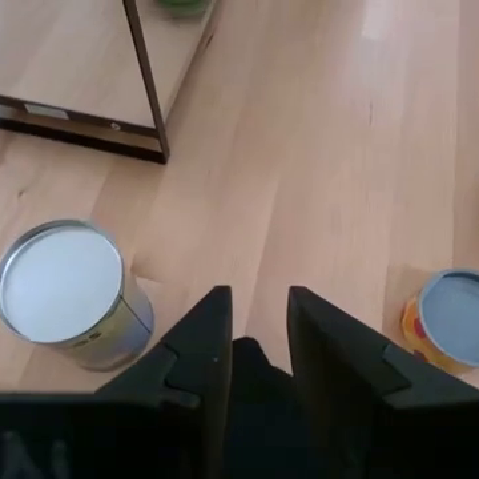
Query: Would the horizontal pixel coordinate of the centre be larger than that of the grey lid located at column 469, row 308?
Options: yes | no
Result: no
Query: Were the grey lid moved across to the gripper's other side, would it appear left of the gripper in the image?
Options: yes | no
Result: yes
